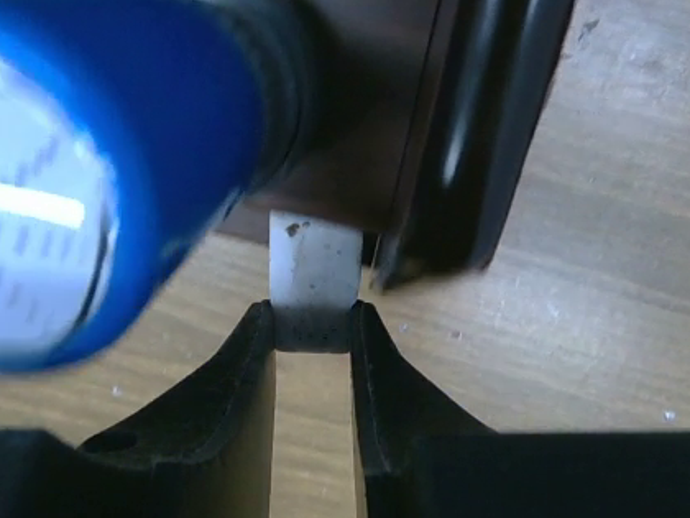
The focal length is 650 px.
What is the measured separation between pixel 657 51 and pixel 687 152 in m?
0.03

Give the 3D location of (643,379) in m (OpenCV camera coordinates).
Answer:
(0.095, 0.038, 0.207)

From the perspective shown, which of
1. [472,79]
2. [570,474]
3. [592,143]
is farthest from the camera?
[592,143]

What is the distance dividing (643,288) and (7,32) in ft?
0.64

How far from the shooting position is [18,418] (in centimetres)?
23.9

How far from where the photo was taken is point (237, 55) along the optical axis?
0.06m

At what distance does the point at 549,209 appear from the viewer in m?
0.19

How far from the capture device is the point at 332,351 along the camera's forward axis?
112mm

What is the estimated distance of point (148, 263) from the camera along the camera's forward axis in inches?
1.71

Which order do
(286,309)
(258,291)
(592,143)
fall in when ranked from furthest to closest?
(258,291) → (592,143) → (286,309)

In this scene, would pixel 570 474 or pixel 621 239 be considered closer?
pixel 570 474

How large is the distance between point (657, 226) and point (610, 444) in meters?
0.17

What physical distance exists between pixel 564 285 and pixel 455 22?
0.14 m

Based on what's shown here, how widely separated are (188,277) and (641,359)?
147mm

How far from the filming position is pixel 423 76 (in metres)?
0.09

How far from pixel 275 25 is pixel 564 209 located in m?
0.14

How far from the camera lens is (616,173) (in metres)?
0.18

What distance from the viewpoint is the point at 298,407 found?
0.12 meters

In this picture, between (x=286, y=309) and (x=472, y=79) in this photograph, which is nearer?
(x=472, y=79)

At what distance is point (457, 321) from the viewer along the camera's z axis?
0.21 meters

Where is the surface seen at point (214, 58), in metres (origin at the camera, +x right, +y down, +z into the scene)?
(-0.012, -0.018, 0.057)

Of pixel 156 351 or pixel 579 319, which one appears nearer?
pixel 579 319

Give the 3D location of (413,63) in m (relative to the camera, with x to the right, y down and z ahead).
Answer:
(0.010, -0.028, 0.092)
